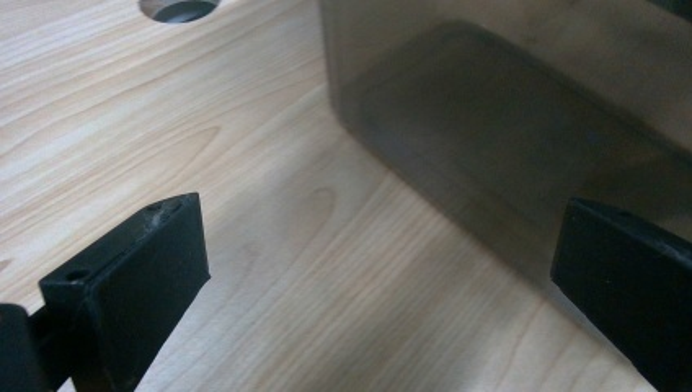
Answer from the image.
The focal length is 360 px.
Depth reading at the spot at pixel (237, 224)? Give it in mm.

The spot at pixel (237, 224) is at a depth of 151 mm.

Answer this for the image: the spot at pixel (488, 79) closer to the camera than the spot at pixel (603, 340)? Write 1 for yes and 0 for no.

0

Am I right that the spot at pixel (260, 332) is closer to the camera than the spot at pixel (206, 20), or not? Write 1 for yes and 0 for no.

1

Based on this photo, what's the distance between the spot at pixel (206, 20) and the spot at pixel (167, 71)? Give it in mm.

The estimated distance from the spot at pixel (167, 71) to the spot at pixel (206, 20) is 46 mm.

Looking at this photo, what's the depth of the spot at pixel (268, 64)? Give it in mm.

The spot at pixel (268, 64) lies at roughly 199 mm from the camera.

